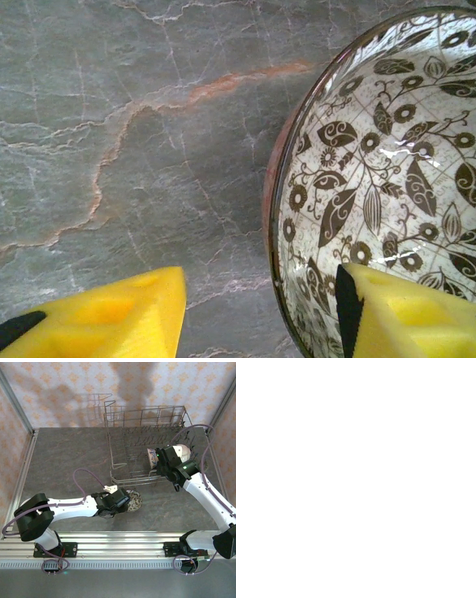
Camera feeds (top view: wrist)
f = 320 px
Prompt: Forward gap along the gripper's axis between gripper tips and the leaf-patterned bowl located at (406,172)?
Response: 2.3 inches

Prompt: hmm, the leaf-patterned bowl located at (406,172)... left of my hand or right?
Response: right

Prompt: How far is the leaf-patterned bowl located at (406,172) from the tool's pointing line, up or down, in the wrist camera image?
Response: 0.3 inches up

